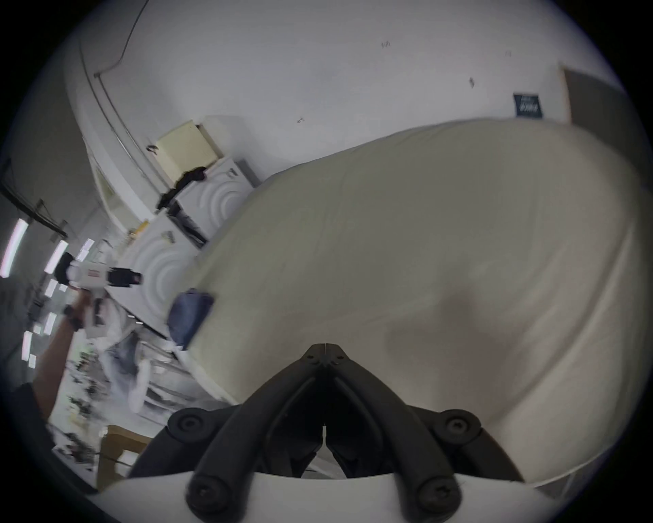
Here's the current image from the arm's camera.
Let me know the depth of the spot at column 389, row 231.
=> 34.2 cm
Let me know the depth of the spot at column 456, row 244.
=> 25.5 cm
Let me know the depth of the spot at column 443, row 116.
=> 66.1 cm
